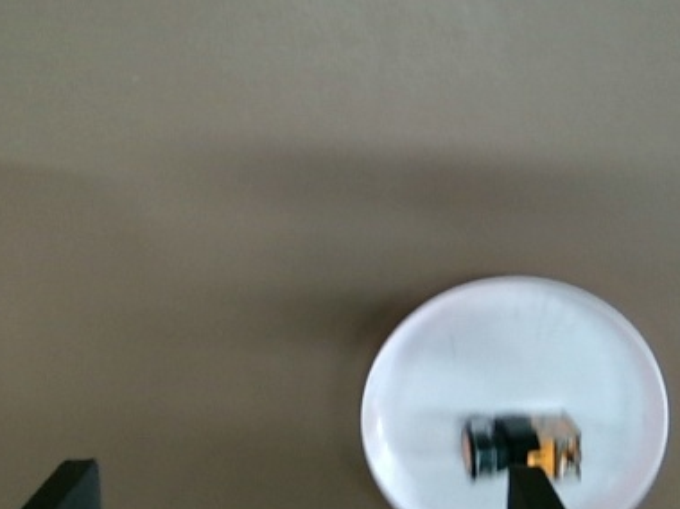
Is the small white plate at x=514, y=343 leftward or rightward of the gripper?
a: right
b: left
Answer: a
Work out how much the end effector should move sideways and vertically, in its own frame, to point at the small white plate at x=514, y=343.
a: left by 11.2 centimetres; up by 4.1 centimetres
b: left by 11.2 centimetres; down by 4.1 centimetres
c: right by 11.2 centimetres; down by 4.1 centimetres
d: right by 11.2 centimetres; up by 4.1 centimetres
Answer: c
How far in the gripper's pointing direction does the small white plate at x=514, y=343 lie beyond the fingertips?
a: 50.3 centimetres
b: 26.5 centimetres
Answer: b
